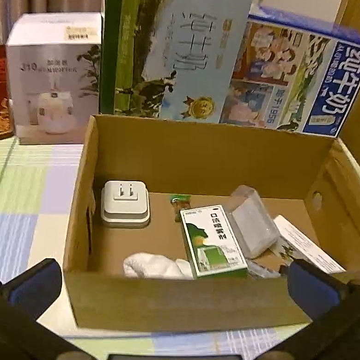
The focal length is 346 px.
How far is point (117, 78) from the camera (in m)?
0.48
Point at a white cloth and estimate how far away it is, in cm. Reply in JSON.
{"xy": [157, 267], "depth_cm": 36.5}
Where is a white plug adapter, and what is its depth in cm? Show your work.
Position in the image: (125, 204)
Edge pixels: (125, 181), (125, 227)
Span in the image = 227 - 181 = 46 px
Real span ≈ 6.2 cm
Distance from the camera = focal length · real span / span in the image = 346 · 6.2 / 46 = 46.6 cm
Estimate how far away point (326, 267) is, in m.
0.39
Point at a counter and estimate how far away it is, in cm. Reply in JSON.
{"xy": [0, 209], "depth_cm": 43.1}
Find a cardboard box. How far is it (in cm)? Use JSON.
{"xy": [185, 303], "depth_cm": 29.3}
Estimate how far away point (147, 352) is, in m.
0.33
